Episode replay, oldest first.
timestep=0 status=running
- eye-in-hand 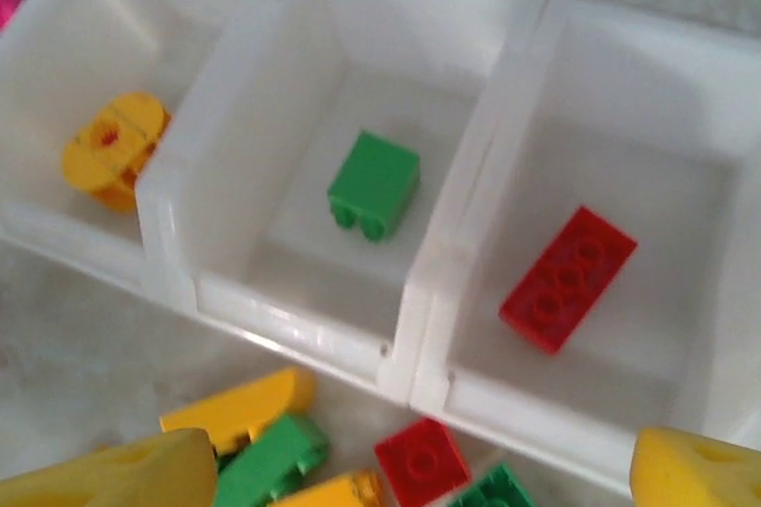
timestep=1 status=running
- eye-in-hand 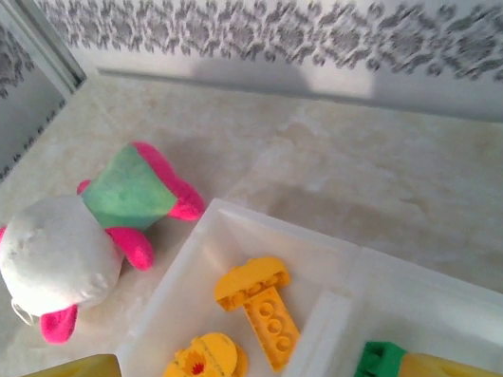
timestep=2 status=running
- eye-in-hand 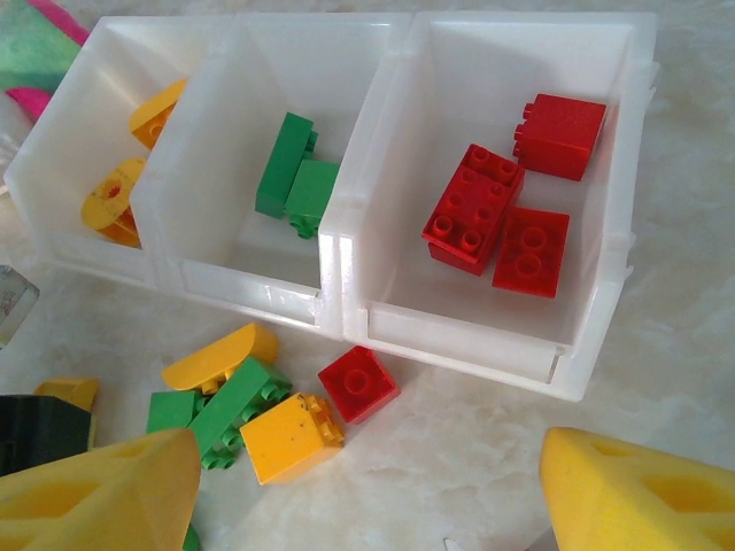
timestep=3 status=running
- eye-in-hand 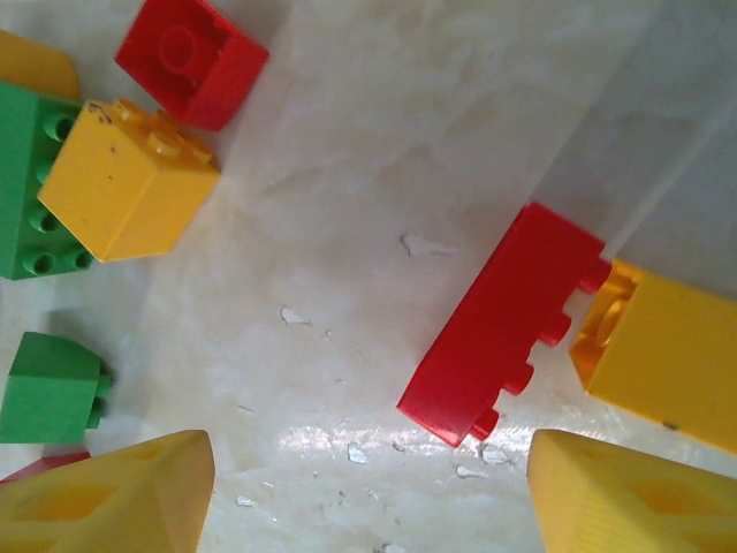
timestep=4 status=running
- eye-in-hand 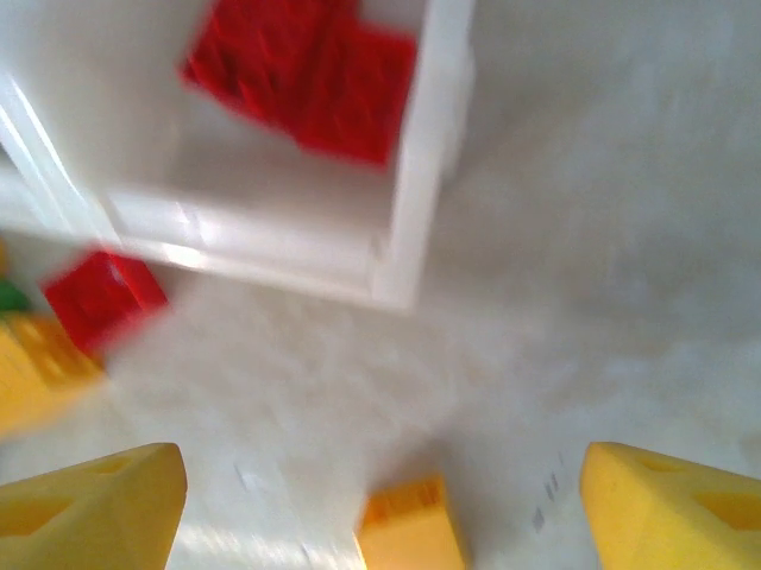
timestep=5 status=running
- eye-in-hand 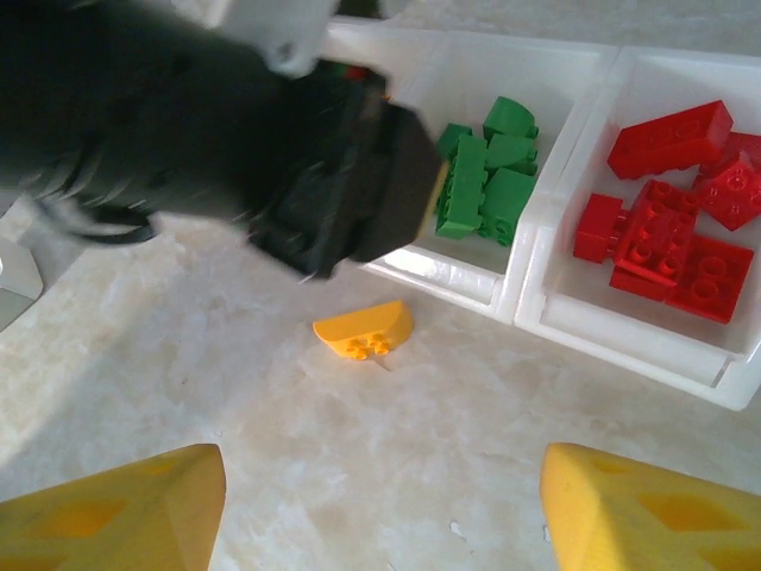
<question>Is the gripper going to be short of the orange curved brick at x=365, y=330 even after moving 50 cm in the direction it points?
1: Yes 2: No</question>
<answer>2</answer>
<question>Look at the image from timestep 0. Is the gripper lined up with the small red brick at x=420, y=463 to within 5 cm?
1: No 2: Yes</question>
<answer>1</answer>
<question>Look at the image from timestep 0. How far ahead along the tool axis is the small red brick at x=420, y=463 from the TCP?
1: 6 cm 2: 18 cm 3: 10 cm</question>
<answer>3</answer>
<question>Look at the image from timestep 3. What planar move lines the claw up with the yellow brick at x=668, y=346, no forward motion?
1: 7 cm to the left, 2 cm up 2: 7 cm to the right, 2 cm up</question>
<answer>2</answer>
